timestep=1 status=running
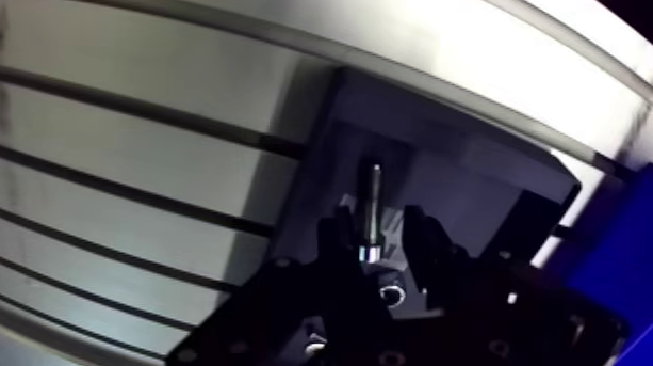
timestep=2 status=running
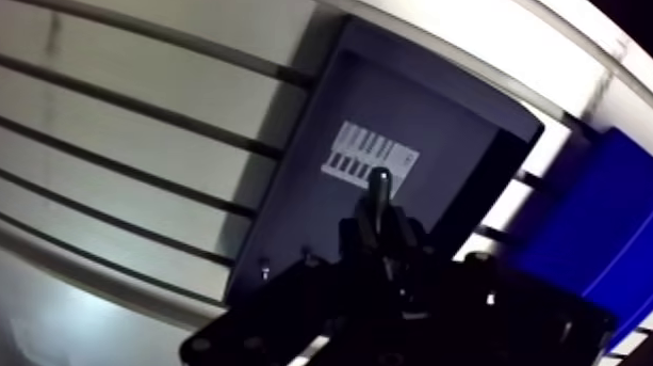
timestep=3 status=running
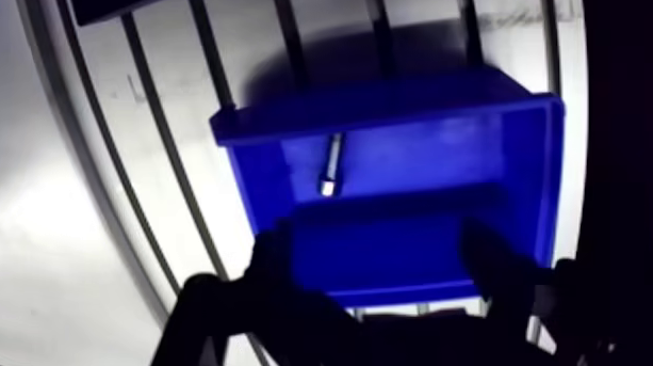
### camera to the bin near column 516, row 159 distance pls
around 21.1 cm

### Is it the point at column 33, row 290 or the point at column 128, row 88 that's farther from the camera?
the point at column 33, row 290

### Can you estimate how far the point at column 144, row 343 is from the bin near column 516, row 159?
around 36.0 cm

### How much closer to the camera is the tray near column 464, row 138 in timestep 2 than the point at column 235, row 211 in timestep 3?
4.2 cm

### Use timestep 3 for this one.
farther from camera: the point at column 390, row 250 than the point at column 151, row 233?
no

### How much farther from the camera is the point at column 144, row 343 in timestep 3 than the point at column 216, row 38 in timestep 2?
14.1 cm

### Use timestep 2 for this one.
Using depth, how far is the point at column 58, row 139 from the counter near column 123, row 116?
around 6.2 cm

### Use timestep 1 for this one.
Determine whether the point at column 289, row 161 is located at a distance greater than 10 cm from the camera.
yes

